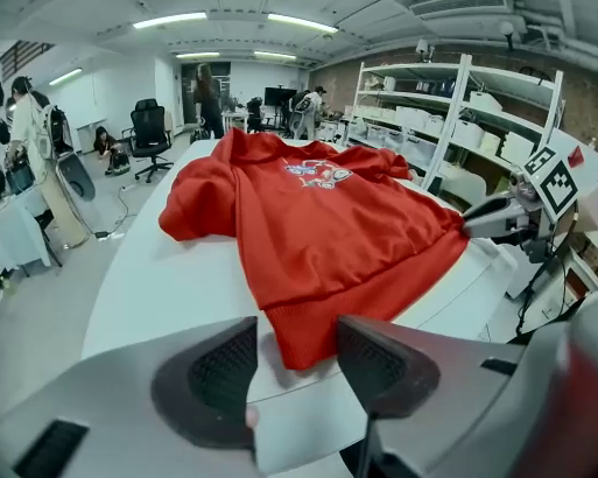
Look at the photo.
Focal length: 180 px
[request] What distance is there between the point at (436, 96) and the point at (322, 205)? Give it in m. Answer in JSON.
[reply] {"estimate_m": 2.49}
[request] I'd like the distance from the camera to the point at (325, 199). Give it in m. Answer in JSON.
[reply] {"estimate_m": 0.25}
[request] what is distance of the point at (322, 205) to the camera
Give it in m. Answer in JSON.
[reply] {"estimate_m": 0.24}
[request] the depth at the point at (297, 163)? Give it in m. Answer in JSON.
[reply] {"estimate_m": 0.39}
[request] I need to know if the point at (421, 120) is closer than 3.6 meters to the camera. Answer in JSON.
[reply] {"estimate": true}
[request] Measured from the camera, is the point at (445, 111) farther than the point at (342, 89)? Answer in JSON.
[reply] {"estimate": false}
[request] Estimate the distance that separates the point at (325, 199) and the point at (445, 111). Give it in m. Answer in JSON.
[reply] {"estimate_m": 3.00}
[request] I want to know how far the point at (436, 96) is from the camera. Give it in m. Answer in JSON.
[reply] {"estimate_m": 1.34}
